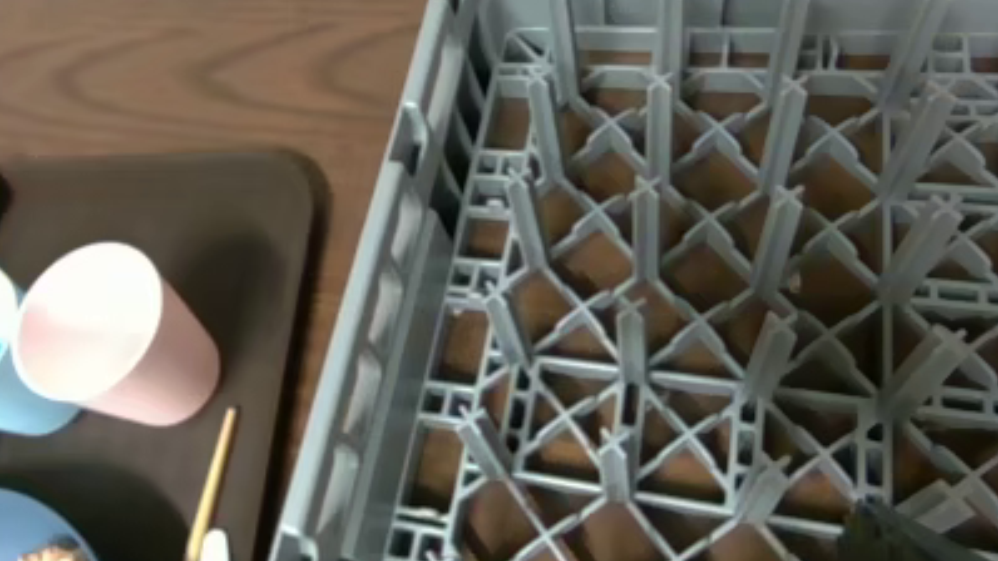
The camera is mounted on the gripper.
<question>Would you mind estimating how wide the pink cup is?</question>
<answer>For the pink cup, the width is 95 millimeters.</answer>
